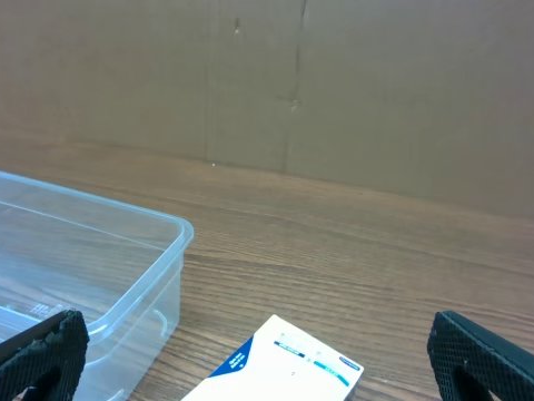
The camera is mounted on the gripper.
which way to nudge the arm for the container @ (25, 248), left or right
Left.
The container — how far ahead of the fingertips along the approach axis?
0.250 meters.
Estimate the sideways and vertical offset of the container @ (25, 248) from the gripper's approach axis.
0.243 meters left, 0.135 meters down.
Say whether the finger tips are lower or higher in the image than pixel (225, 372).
Higher.
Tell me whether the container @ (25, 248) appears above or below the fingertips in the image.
Above.
